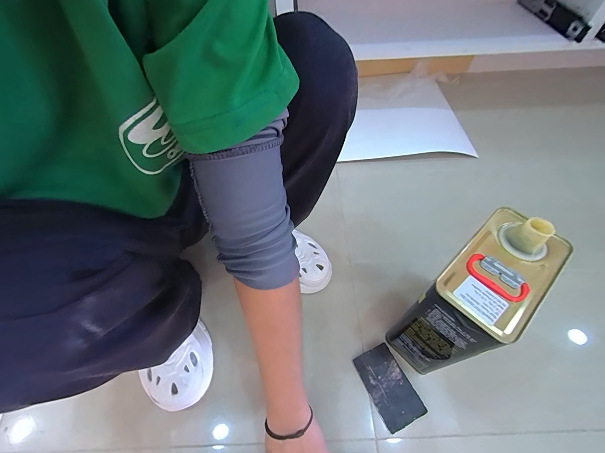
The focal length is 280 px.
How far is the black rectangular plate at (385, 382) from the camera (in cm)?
44.7
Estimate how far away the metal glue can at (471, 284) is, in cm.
39.6
